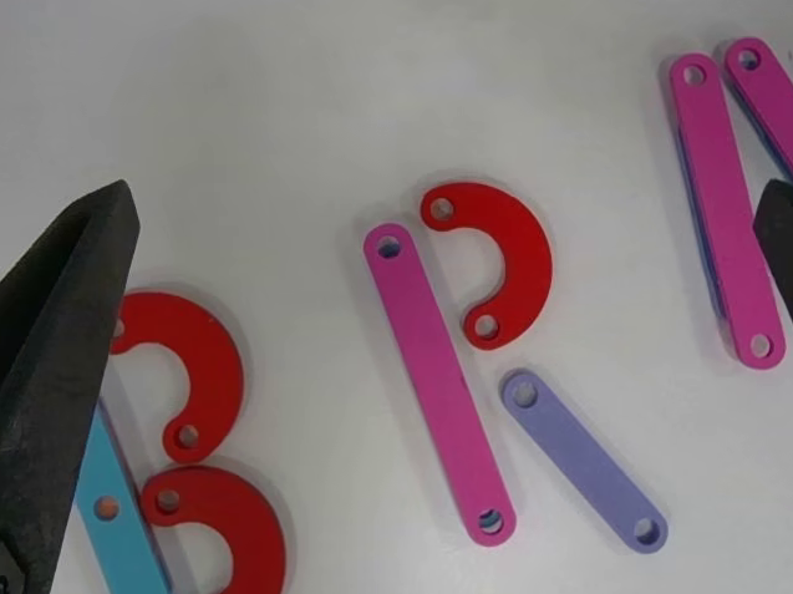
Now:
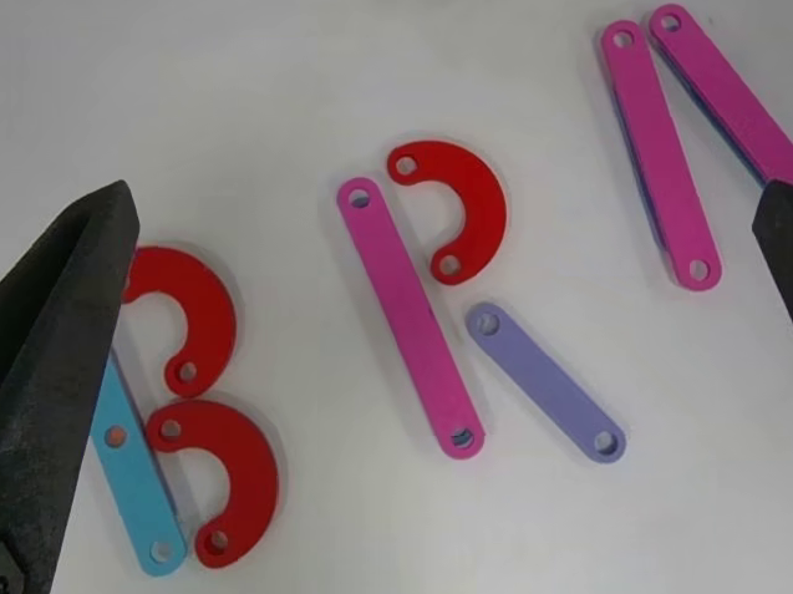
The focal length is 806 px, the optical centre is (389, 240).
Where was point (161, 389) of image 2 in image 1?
[158, 453]
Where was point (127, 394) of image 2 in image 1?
[120, 457]
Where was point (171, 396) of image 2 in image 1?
[168, 462]
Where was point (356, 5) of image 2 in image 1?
[392, 16]
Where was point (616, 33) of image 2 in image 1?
[686, 66]
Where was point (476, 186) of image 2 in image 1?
[518, 236]
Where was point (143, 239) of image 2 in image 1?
[141, 280]
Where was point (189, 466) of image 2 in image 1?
[188, 542]
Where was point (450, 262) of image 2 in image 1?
[486, 322]
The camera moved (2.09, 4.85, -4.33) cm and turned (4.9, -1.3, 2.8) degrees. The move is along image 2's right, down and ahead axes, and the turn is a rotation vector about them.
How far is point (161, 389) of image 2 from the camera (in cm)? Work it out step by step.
Same point in image 1: (158, 453)
Lens distortion: small
Corrected for the turn = (158, 453) rotated by (-4.9, 1.3, -2.8) degrees = (184, 538)
Disparity in y = 538 − 389 = 149 px
Pixels from centre = 538 − 240 = 298 px
Depth = (focal length × move down − pixels from centre × move ahead) / disparity = (806 × 4.85 − 298 × (-4.33)) / 149 = (3909.1 − (-1290.34)) / 149 = 5199.44 / 149 = 34.9 cm
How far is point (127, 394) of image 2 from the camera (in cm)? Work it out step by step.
Same point in image 1: (120, 457)
Lens distortion: small
Corrected for the turn = (120, 457) rotated by (-4.9, 1.3, -2.8) degrees = (146, 544)
Disparity in y = 544 − 394 = 150 px
Pixels from centre = 544 − 240 = 304 px
Depth = (focal length × move down − pixels from centre × move ahead) / disparity = (806 × 4.85 − 304 × (-4.33)) / 150 = (3909.1 − (-1316.32)) / 150 = 5225.42 / 150 = 34.8 cm
